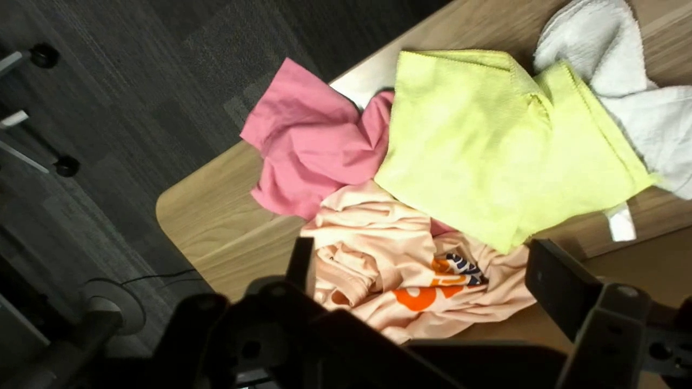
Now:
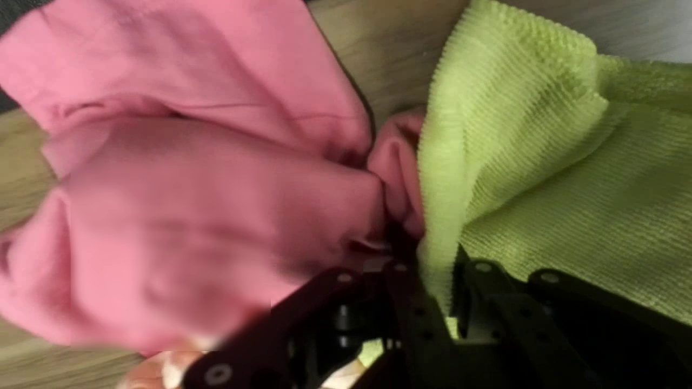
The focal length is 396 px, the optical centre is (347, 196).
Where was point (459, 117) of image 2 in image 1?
[395, 100]
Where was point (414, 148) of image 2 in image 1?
[388, 113]
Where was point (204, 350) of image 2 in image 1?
[330, 202]
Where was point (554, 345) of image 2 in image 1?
on the gripper
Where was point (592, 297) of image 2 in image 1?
on the gripper
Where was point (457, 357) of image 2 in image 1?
on the gripper
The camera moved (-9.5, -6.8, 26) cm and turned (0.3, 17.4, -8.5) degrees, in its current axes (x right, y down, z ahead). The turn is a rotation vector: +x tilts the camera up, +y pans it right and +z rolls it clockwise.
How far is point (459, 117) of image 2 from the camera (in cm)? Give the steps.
Same point in image 1: (395, 100)
Lens distortion: small
With the camera's turn undone = (395, 100) rotated by (-0.3, -17.4, 8.5) degrees = (288, 101)
Shift in x = 288 - 459 = -171 px
Pixels from centre = 288 - 347 = -59 px
Depth = (focal length * move right - pixels from centre * move ahead) / shift = (396 * (-9.5) - (-59) * 26) / (-171) = (-3762 - (-1534)) / (-171) = -2228 / (-171) = 13.0 cm
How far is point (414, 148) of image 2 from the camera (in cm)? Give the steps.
Same point in image 1: (388, 113)
Lens distortion: small
With the camera's turn undone = (388, 113) rotated by (-0.3, -17.4, 8.5) degrees = (279, 112)
Shift in x = 279 - 414 = -135 px
Pixels from centre = 279 - 347 = -68 px
Depth = (focal length * move right - pixels from centre * move ahead) / shift = (396 * (-9.5) - (-68) * 26) / (-135) = (-3762 - (-1768)) / (-135) = -1994 / (-135) = 14.8 cm
